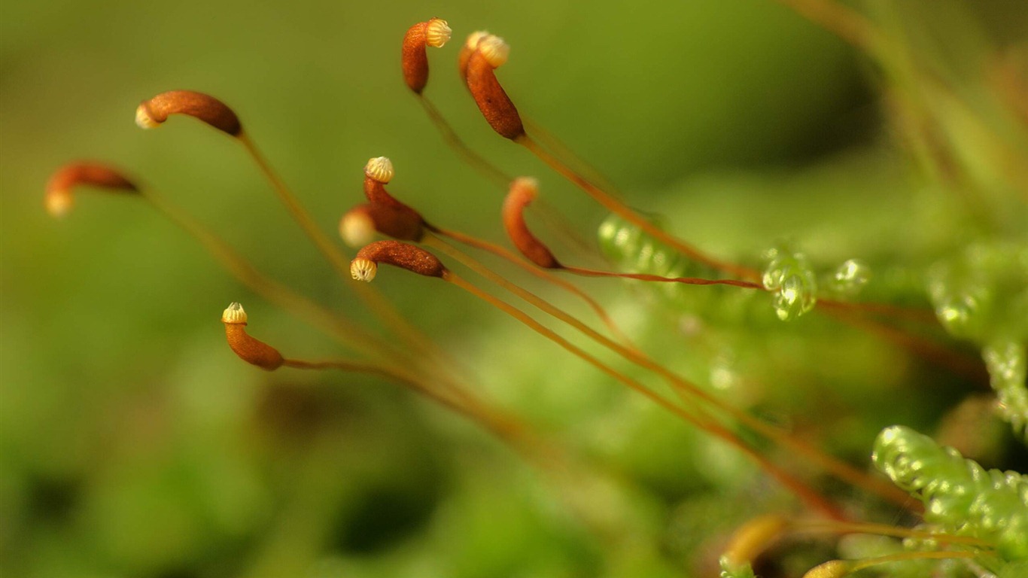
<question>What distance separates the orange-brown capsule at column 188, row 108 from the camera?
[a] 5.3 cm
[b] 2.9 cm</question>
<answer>[b] 2.9 cm</answer>
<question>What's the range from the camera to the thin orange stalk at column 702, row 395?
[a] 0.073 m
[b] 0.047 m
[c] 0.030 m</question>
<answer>[c] 0.030 m</answer>
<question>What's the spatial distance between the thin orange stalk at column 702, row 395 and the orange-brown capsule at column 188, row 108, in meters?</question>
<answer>0.014 m</answer>
